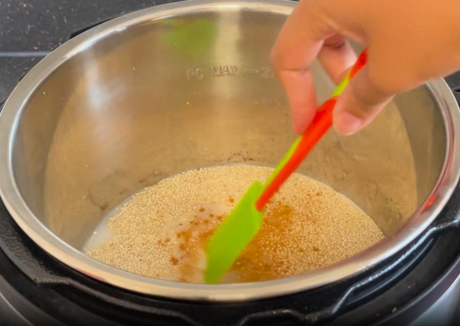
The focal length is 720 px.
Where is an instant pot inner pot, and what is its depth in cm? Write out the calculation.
Pixel: (202, 122)
Opposite edges: (21, 116), (443, 132)
Size in the image = sqrt((443 - 21)**2 + (132 - 116)**2) = 422 px
Real size ~ 22.7 cm
Distance from the camera = focal length * real size / size in the image = 720 * 22.7 / 422 = 38.7 cm
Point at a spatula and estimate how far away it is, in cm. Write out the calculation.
Pixel: (261, 193)
Opposite edges: (204, 277), (366, 50)
Size in the image = sqrt((366 - 204)**2 + (277 - 50)**2) = 279 px
Real size ~ 13.1 cm
Distance from the camera = focal length * real size / size in the image = 720 * 13.1 / 279 = 33.8 cm
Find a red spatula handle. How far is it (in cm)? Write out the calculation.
Pixel: (307, 139)
Opposite edges: (258, 210), (367, 51)
Size in the image = sqrt((367 - 258)**2 + (210 - 51)**2) = 193 px
Real size ~ 8.2 cm
Distance from the camera = focal length * real size / size in the image = 720 * 8.2 / 193 = 30.6 cm
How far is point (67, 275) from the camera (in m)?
0.266
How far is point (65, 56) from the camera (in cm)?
34.8
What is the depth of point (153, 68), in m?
0.388
